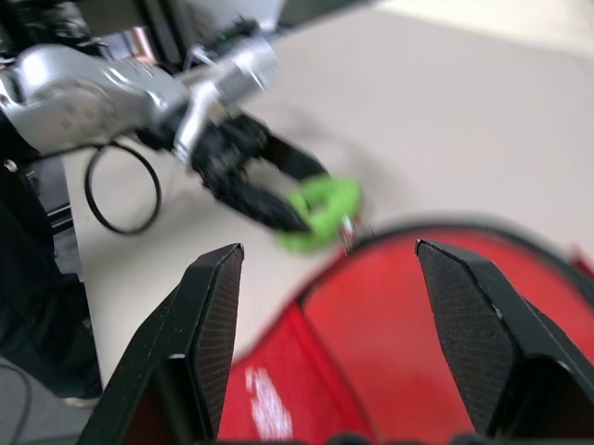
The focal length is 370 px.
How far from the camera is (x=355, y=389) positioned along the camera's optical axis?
8.20 inches

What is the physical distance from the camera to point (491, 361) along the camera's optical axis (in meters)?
0.068

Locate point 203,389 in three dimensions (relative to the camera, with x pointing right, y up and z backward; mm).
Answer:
(-16, -30, -66)

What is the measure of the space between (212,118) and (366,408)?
0.219 meters

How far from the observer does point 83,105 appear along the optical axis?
26.0 cm

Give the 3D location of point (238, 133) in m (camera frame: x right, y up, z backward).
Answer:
(-0.040, 0.068, -0.277)

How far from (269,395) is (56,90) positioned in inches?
9.56

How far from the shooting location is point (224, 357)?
0.079m

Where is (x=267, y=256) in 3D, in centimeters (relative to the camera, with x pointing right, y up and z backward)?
(-1.9, -2.7, -29.2)

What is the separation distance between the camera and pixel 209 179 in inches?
10.60

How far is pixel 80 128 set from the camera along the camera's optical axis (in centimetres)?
27.0

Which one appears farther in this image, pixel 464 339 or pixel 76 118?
pixel 76 118

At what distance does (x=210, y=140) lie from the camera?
0.270 meters

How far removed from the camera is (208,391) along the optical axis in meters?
0.068

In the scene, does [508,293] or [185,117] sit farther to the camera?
[185,117]

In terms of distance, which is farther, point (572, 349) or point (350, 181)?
point (350, 181)

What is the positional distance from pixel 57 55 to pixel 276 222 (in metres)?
0.190

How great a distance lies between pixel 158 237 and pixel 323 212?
0.154 m

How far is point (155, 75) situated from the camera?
287 millimetres

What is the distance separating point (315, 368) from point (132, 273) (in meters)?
0.179

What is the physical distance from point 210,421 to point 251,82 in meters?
0.243
